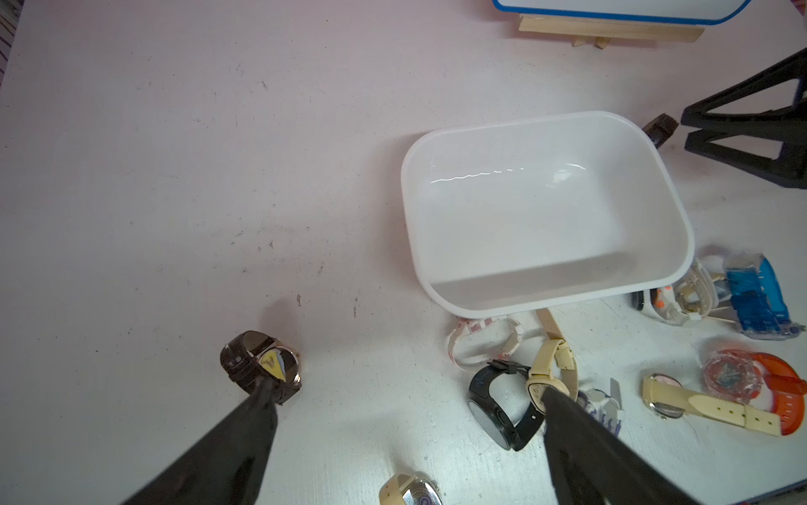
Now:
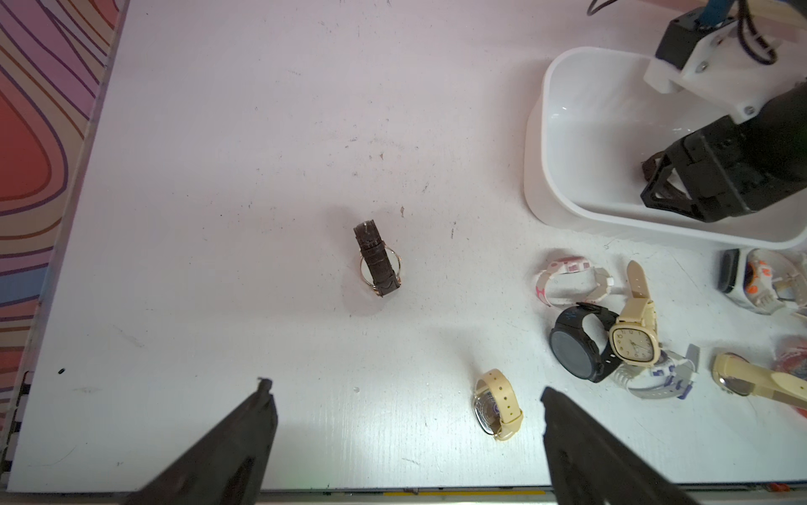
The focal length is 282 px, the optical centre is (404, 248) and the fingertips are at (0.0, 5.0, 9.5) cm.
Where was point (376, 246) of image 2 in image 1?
[245, 366]
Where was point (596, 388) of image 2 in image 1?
[521, 457]
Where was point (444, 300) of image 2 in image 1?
[354, 389]
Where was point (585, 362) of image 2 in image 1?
[498, 435]
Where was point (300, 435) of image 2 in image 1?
out of view
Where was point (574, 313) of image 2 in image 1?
[483, 379]
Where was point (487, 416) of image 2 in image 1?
out of view
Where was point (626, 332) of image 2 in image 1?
[539, 386]
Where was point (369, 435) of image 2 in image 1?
out of view
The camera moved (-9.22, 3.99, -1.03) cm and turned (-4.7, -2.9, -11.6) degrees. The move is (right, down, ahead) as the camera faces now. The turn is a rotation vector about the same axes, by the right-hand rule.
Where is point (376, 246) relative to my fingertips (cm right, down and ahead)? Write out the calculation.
In image 1: (245, 366)
Lens distortion: small
With the camera's turn undone = (245, 366) rotated by (4.7, 2.9, 11.6) degrees = (250, 306)
Shift in x = 250 - 376 = -126 px
Pixels from centre = 250 - 404 = -154 px
Depth = (focal length × move right - pixels from centre × move ahead) / shift = (282 × (-9.22) - (-154) × (-1.03)) / (-126) = (-2600.04 - 158.62) / (-126) = -2758.66 / (-126) = 21.9 cm
Right of the camera = (x - centre x) × depth / focal length = (376 - 404) × 21.9 / 282 = -2.2 cm
Down from the camera = (y - centre y) × depth / focal length = (246 - 248) × 21.9 / 282 = -0.2 cm
From the fingertips = (right, down, depth) - fingertips = (-2.2, -0.2, 21.9) - (0.0, 5.0, 9.5) = (-2.2, -5.2, 12.4) cm
Between the fingers? no
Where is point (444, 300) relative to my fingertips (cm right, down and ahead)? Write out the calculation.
In image 1: (354, 389)
Lens distortion: small
With the camera's turn undone = (354, 389) rotated by (4.7, 2.9, 11.6) degrees = (346, 349)
Shift in x = 346 - 444 = -98 px
Pixels from centre = 346 - 404 = -58 px
Depth = (focal length × move right - pixels from centre × move ahead) / shift = (282 × (-9.22) - (-58) × (-1.03)) / (-98) = (-2600.04 - 59.74) / (-98) = -2659.78 / (-98) = 27.1 cm
Right of the camera ≈ 3.8 cm
Down from the camera ≈ 4.7 cm
From the fingertips = (right, down, depth) - fingertips = (3.8, 4.7, 27.1) - (0.0, 5.0, 9.5) = (3.8, -0.3, 17.6) cm
Between the fingers? no
